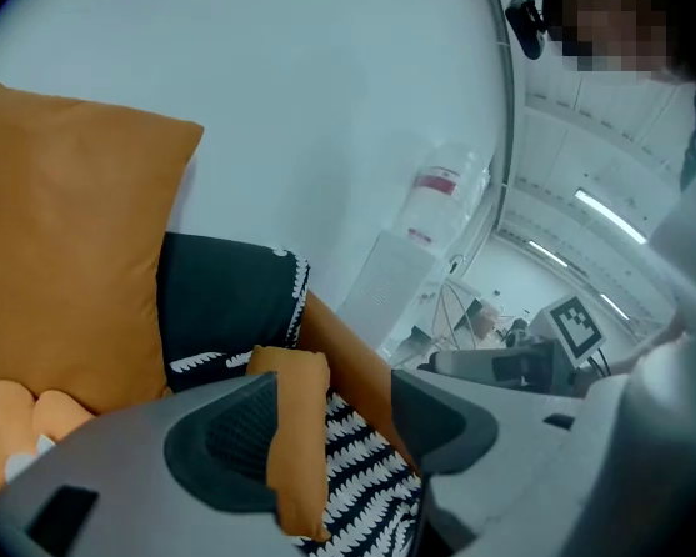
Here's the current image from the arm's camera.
Operator: Check which of the spot at pixel [379, 324] and the spot at pixel [371, 204] is farther from the camera.
Robot: spot at pixel [379, 324]
Operator: What's the depth to the oblong pillow at [296, 427]? In m, please. Leave out the unit.
Robot: 0.249
Operator: Please tell me the depth of the spot at pixel [211, 247] as seen from the camera. In m, please. Leave out the unit.
Robot: 0.336
Operator: I need the actual distance from the oblong pillow at [296, 427] to the spot at pixel [379, 324], not the on-screen one. In m, please. Leave out the unit.
Robot: 0.580
